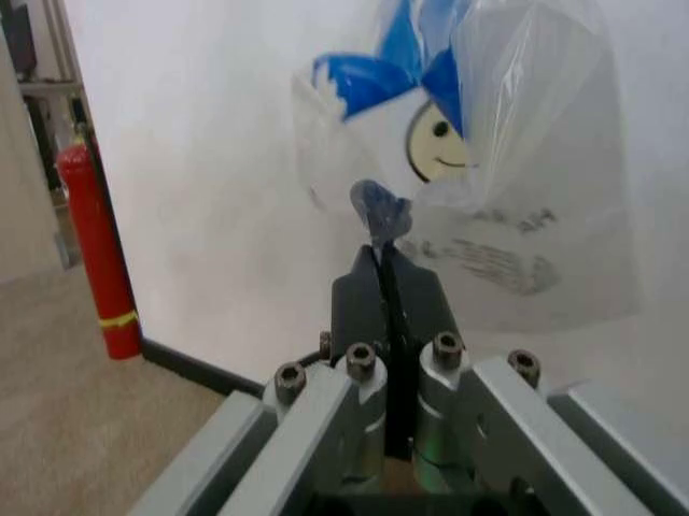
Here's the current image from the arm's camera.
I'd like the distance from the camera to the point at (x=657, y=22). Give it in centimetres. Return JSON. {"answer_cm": 30.1}
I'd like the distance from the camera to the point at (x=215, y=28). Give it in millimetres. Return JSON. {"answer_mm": 535}
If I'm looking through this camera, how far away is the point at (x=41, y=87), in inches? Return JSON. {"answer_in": 92.0}
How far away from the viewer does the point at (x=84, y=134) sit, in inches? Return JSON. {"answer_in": 32.3}
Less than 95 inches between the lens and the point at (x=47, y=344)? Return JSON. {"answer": true}
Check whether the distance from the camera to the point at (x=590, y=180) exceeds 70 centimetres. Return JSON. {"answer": false}
